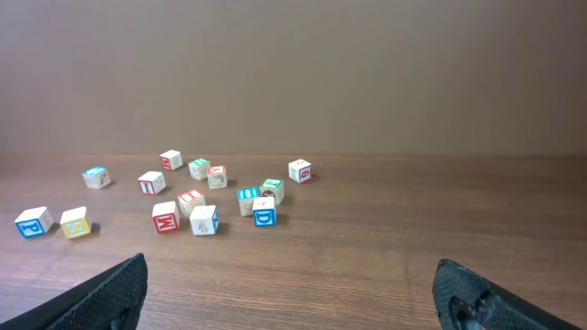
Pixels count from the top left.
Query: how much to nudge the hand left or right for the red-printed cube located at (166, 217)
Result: 17.8 cm left.
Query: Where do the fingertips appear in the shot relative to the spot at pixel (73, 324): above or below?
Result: Above.
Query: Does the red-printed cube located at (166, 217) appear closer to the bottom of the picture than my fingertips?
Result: No.
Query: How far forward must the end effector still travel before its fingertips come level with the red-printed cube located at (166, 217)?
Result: About 27.7 cm.
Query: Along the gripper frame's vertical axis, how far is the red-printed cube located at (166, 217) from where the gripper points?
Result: 17.2 cm down.
